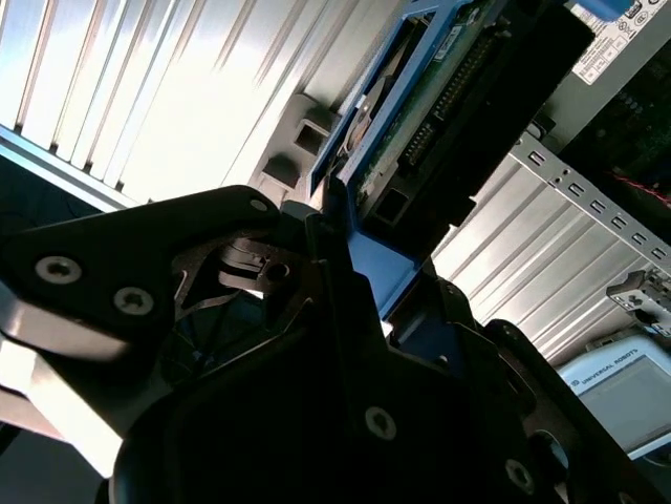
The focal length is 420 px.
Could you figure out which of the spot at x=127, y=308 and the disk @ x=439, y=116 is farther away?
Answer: It's the disk @ x=439, y=116.
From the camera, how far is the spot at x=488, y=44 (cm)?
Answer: Maybe 10.8cm.
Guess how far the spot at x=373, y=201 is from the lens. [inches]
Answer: Depth: 5.0in.
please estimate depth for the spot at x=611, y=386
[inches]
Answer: About 22.1in.
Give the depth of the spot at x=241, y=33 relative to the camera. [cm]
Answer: The depth is 39.4cm.
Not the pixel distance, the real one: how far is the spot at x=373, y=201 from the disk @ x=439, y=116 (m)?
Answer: Approximately 0.031m.
